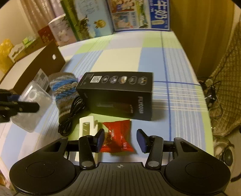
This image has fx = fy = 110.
What's the z-distance of the spot at pixel (92, 106) from the camera (centimeters)?
21.7

Tell me the distance from the camera to the black carton at pixel (117, 95). Answer in centimeters.
16.9

Is distance camera to the white clip-like holder at pixel (87, 128) smaller than 50cm?
Yes

Please estimate how far the spot at pixel (204, 67) lies from the black carton at pixel (117, 95). Answer in centimeters.
82.6

What depth does the camera see the red snack packet at pixel (117, 138) at (centimeters)?
16.9

Measure the straight-line distance from the white clip-like holder at pixel (87, 128) to the red snack packet at pixel (117, 138). Answer in centimeters.
6.5

depth of the spot at pixel (155, 64)
Answer in centimeters.
29.6

The spot at pixel (139, 55) is how far from the camera (centimeters)?
33.3

